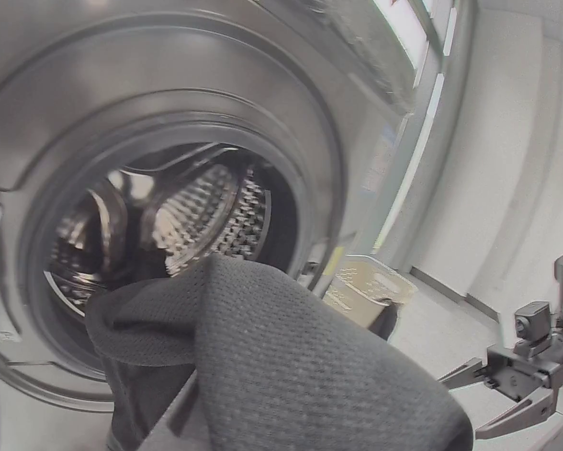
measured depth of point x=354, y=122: 29 cm
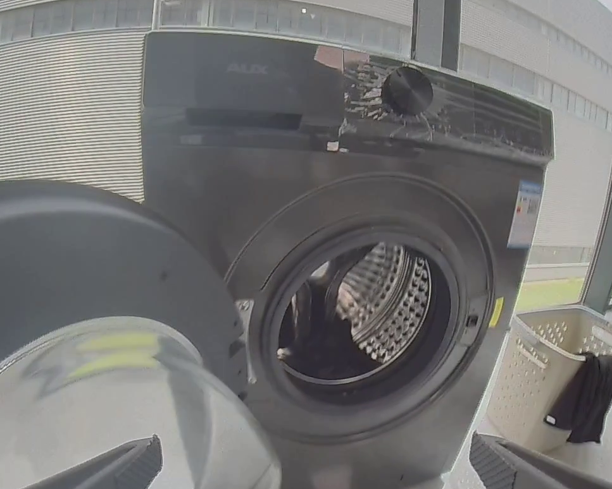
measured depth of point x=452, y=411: 58 cm
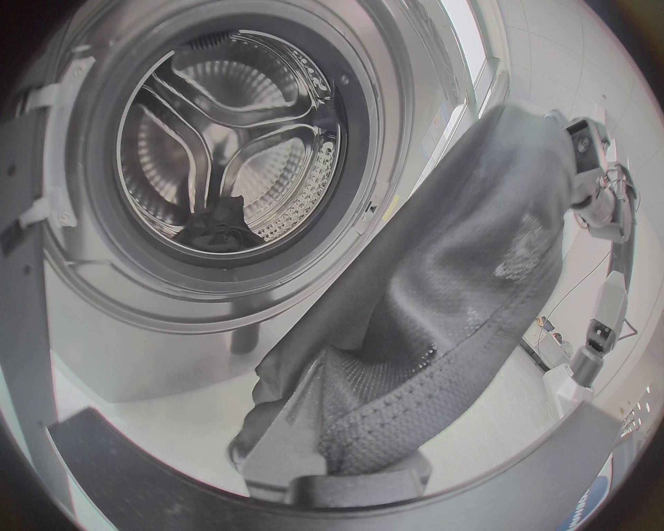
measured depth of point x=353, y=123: 20 cm
